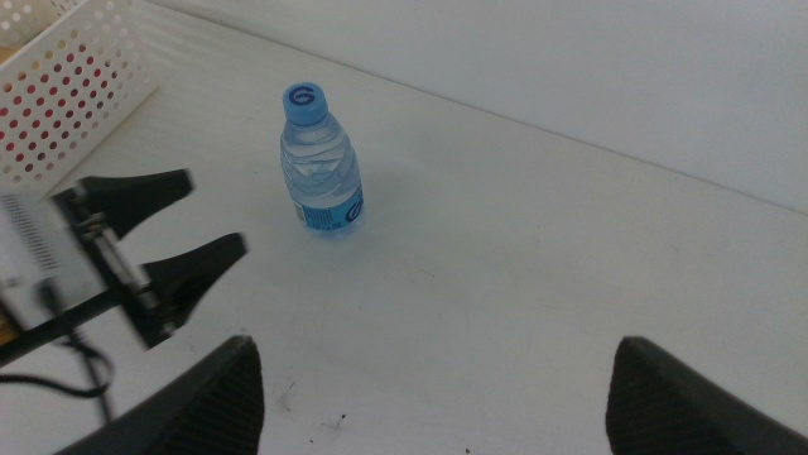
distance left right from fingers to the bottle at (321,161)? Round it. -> left by 0.07 m
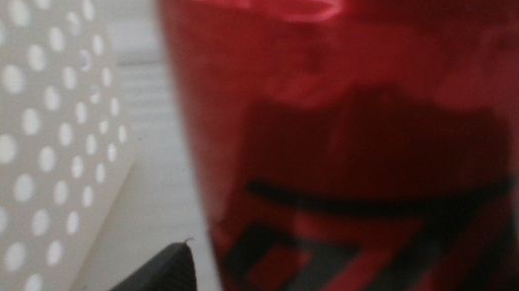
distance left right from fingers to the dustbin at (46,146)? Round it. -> left by 0.10 m
